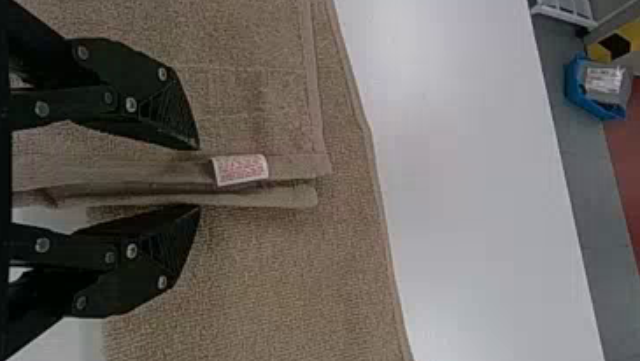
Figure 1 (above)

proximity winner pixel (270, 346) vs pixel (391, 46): pixel (270, 346)
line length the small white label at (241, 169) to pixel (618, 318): 185.4 cm
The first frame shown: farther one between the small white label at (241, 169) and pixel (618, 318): pixel (618, 318)
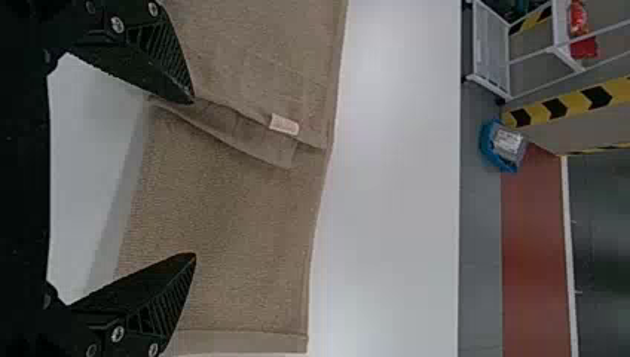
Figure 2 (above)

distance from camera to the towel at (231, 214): 27.6 cm
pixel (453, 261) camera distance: 43.1 cm
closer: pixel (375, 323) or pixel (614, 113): pixel (375, 323)
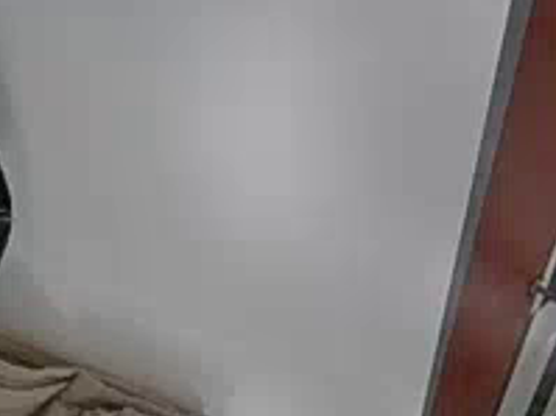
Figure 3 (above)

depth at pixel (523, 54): 214.6 cm
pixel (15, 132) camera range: 21.3 cm
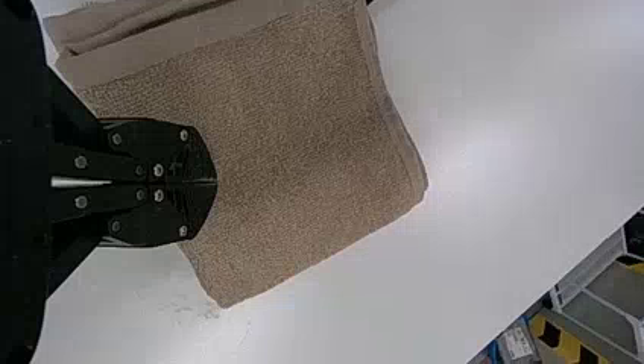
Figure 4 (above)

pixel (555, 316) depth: 184.6 cm
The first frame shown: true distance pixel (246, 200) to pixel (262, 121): 5.0 cm
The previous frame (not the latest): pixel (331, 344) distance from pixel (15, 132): 29.8 cm
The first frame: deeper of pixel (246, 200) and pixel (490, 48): pixel (490, 48)
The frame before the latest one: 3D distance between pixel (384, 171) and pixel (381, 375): 22.5 cm
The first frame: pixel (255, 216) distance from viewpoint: 22.8 cm
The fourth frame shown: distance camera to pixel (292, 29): 20.1 cm
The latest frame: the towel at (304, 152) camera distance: 22.7 cm
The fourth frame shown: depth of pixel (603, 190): 41.7 cm
